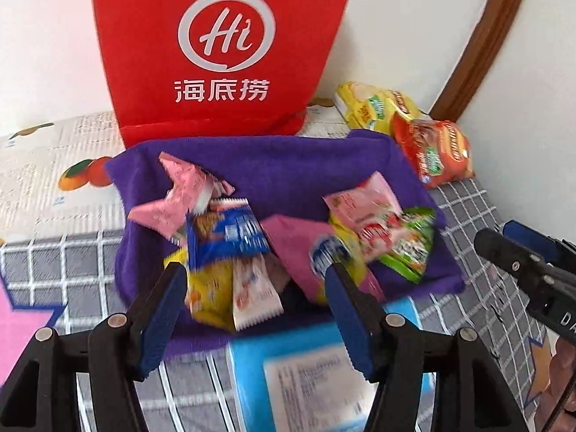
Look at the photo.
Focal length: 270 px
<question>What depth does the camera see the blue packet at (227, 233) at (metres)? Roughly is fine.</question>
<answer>About 0.20 metres.</answer>
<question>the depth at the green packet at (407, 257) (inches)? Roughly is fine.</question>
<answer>About 10 inches.</answer>
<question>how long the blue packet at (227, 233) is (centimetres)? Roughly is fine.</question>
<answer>About 6 centimetres.</answer>
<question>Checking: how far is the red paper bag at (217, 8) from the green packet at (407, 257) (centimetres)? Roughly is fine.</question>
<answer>About 30 centimetres.</answer>
